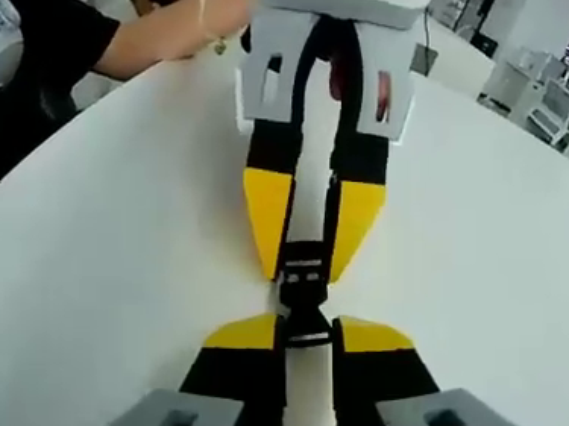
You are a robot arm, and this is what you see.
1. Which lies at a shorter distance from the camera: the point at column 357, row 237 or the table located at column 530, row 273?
The point at column 357, row 237.
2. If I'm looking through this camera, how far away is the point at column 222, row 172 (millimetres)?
193 mm.
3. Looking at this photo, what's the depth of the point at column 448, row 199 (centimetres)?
23.7 cm.
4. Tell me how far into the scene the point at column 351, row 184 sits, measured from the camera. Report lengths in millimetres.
144 mm.
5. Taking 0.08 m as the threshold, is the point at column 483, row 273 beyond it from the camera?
Yes.
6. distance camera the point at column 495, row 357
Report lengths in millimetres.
139 mm.
